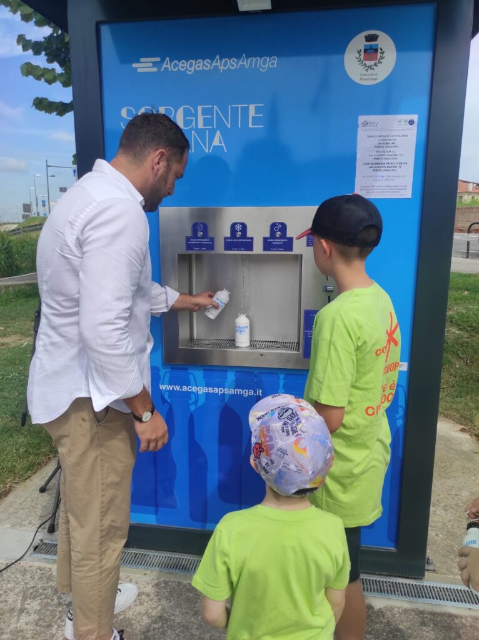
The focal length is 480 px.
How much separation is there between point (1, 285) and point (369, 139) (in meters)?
11.5

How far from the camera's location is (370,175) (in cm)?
207

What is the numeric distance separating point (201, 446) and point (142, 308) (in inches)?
37.0

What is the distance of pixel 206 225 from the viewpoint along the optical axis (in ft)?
7.12

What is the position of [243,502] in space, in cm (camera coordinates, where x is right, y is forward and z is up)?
(2, 245, -93)

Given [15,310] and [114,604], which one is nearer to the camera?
[114,604]

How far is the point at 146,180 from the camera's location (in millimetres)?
1787

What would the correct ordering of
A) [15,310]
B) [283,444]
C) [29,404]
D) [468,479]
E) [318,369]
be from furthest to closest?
1. [15,310]
2. [468,479]
3. [29,404]
4. [318,369]
5. [283,444]

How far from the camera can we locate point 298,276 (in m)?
2.24

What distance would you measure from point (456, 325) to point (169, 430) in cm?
479

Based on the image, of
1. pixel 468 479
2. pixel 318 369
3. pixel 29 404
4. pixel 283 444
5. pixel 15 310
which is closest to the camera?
pixel 283 444

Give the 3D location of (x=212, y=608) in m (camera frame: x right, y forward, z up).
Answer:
(-0.07, 1.22, -0.73)

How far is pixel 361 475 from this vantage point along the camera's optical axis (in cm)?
164

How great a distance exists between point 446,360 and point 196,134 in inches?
172

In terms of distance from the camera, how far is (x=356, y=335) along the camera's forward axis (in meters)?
1.47

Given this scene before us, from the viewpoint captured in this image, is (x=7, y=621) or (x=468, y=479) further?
(x=468, y=479)

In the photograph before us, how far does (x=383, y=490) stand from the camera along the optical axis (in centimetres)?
230

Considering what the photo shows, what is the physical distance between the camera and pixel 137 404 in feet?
5.45

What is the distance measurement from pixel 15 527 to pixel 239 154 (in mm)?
2426

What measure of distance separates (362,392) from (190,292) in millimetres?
1083

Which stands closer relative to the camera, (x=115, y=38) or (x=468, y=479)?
(x=115, y=38)

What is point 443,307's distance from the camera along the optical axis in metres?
2.10

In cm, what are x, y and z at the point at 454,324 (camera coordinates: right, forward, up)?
(273, 611, -5)
